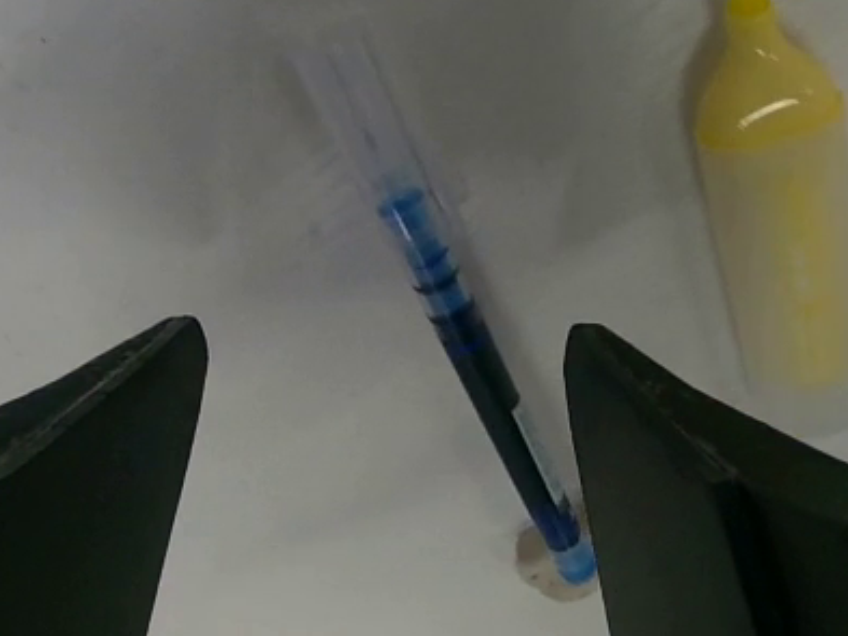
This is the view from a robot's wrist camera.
**Question:** Check the distance from my fingertips to the yellow marker seen at 773,108. Answer in mm. Digits only.
**Answer:** 76

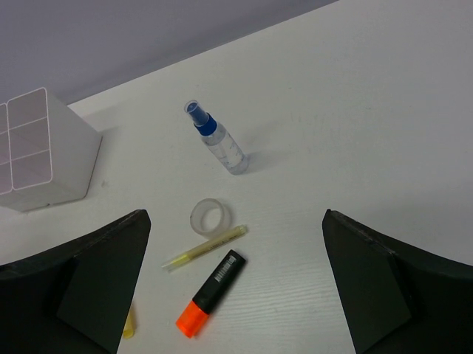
**Question:** Check the distance from my fingertips to the yellow marker seen at 240,230. Answer in mm. Digits only.
**Answer:** 212

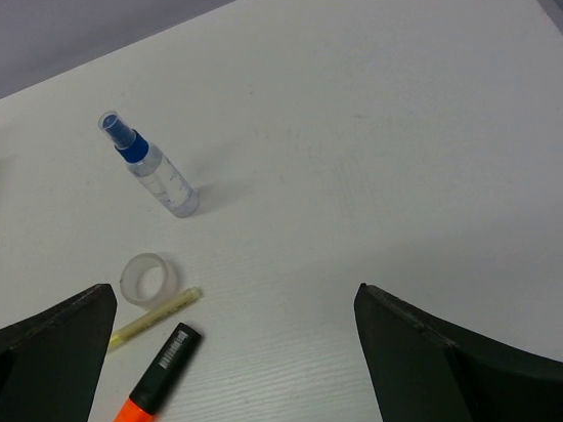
**Question:** Check the distance from my fingertips to the blue-capped bottle seen at 147,162. Answer in mm. Digits only.
**Answer:** 205

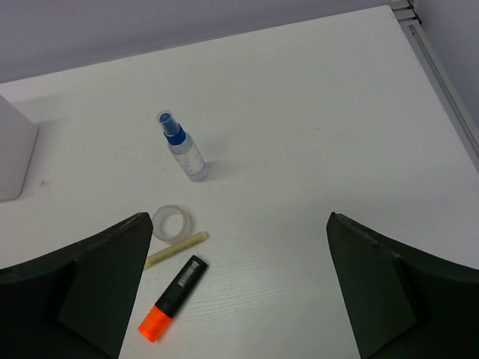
**Question:** Check the distance from my fingertips to the blue-capped bottle seen at 183,149. Answer in mm. Digits only.
**Answer:** 221

